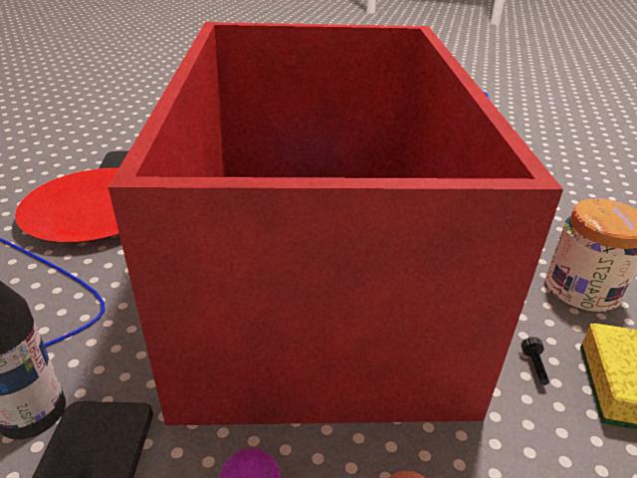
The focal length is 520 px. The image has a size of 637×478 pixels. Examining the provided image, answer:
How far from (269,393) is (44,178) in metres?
0.527

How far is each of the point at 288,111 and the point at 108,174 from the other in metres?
0.271

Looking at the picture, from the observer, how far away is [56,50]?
123.2 centimetres

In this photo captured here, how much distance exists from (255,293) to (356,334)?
0.260 ft

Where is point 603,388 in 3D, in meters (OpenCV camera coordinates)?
(0.237, 0.125, 0.433)

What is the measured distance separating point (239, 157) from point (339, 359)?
38.4 cm

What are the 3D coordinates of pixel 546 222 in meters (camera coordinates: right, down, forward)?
(0.138, -0.010, 0.315)

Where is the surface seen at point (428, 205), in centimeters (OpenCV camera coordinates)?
(6.4, -2.0, 30.5)

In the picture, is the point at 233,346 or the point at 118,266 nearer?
the point at 233,346

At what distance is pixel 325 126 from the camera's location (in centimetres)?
66.7

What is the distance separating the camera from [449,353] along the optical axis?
0.380 m

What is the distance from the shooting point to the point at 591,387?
1.501ft

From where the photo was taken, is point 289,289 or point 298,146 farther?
point 298,146

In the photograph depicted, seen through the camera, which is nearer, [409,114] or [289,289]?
[289,289]

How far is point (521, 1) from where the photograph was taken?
6.033 ft

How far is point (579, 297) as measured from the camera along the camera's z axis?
529mm

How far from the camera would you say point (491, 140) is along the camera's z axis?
1.252 ft

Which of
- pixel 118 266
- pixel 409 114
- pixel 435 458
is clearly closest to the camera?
pixel 435 458

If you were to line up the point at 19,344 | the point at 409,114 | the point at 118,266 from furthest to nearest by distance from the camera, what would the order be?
the point at 409,114 → the point at 118,266 → the point at 19,344

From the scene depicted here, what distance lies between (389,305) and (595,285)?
28.0 cm

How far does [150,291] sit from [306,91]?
0.383 meters

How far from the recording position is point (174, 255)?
1.049 ft

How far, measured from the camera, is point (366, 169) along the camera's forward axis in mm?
705
